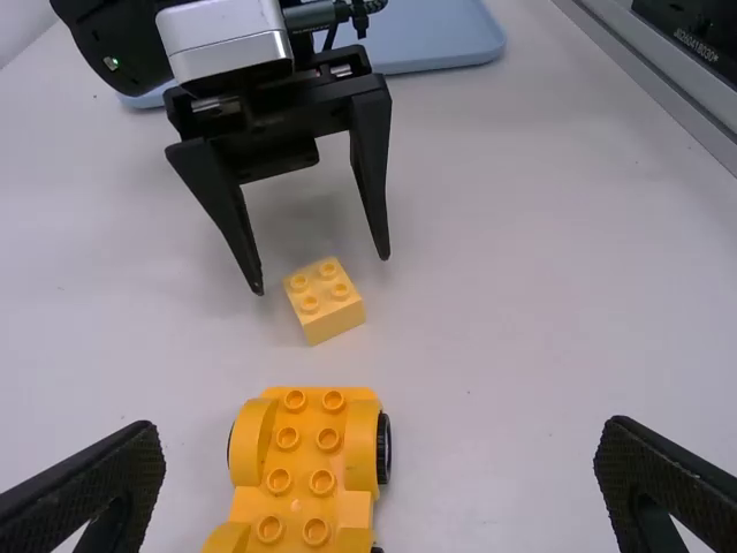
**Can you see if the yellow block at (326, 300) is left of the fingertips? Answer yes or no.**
Yes

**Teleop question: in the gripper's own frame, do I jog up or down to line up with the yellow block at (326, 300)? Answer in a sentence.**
In the tool frame, the vertical direction toward the yellow block at (326, 300) is down.

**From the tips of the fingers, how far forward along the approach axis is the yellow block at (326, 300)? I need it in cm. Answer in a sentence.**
Projected onto the approach axis, the distance from the fingertips to the yellow block at (326, 300) comes to 12.9 cm.

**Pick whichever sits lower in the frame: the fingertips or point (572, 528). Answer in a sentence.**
Point (572, 528) is lower in the frame.

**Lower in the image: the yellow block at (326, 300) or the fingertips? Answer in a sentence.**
In the image, the fingertips appear lower than the yellow block at (326, 300).

